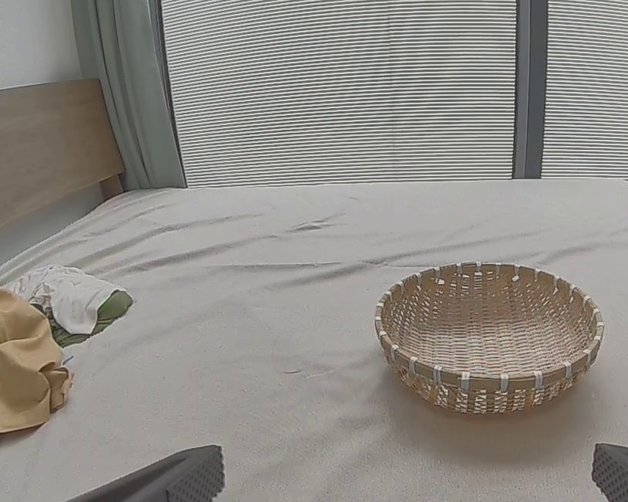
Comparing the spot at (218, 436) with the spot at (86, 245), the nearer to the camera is the spot at (218, 436).
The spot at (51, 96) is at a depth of 128 centimetres.
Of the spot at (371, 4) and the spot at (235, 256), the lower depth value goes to the spot at (235, 256).
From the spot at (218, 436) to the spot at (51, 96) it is 139 centimetres.
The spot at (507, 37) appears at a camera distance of 121 centimetres.
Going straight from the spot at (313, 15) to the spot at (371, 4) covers 21 centimetres.
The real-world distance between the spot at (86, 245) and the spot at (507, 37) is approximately 152 centimetres.
